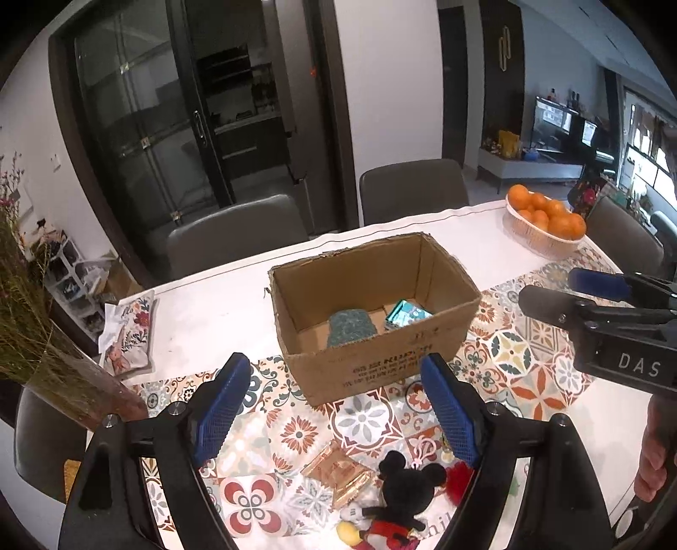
> How far back from the lens is the spot at [288, 127], in meters?
Roughly 1.3 m from the viewpoint.
> Which is the closer of the two, the spot at [253, 90] or the spot at [185, 102]?
Going with the spot at [185, 102].
> Along the camera's depth axis, how much farther is the spot at [246, 96] than the spot at [442, 146], in meters?
by 1.2 m
> i need the depth for the spot at [393, 258]
(in meters)
0.4 m.
> I want to know how far the spot at [267, 176] is from the camera. (in meters)
It's about 3.0 m away.
> how far apart the spot at [246, 96] and the spot at [267, 176]
(in meters)
About 1.2 m.
